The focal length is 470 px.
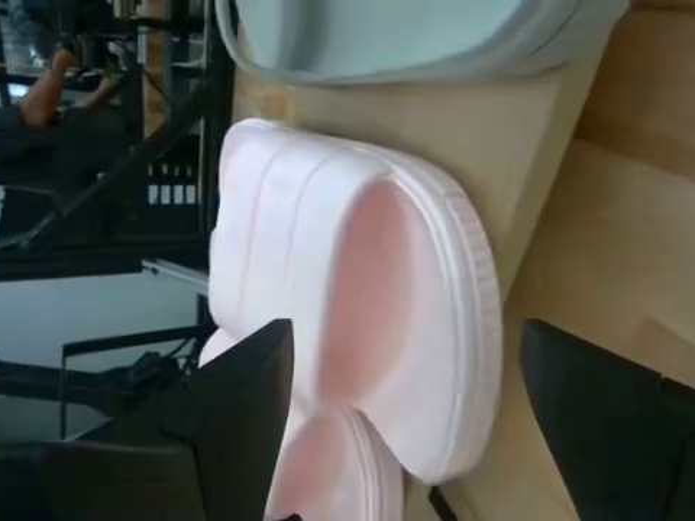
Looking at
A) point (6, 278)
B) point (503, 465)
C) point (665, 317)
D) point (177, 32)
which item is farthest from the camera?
point (177, 32)

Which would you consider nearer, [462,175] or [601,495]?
[601,495]

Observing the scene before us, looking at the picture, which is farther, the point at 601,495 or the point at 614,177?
the point at 614,177

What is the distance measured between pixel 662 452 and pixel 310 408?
5.90 inches

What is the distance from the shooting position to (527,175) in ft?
0.434

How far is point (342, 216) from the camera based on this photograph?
0.156 m

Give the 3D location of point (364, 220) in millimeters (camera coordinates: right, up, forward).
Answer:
(6, 13, 158)

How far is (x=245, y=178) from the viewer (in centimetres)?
21.7

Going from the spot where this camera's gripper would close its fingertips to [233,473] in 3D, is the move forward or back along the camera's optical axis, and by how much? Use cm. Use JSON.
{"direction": "back", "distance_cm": 4.0}

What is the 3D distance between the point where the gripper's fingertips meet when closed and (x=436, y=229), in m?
0.047

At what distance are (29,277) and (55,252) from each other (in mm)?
43

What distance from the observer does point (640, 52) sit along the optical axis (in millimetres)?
146

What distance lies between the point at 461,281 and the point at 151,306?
4.766m

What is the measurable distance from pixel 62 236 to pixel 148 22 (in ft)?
3.518

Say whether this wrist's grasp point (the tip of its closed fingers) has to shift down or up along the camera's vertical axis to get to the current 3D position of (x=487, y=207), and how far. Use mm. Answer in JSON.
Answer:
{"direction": "up", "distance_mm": 35}

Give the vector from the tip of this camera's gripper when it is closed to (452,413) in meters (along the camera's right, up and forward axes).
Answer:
(0.018, -0.032, 0.044)

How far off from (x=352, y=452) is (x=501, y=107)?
164 millimetres

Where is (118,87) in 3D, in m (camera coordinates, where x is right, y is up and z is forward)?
(-0.795, 0.601, 1.665)

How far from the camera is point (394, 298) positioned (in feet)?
0.557

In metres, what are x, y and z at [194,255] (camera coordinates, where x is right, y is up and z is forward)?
(-0.219, 0.007, 0.692)

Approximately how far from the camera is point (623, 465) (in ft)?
0.228

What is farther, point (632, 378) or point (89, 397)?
point (89, 397)

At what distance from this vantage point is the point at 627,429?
69mm

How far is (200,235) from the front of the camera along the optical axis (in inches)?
27.97

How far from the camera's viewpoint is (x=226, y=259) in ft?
0.786

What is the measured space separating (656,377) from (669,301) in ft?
0.279

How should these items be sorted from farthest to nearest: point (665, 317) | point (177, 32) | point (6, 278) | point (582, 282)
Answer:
point (177, 32) → point (6, 278) → point (582, 282) → point (665, 317)
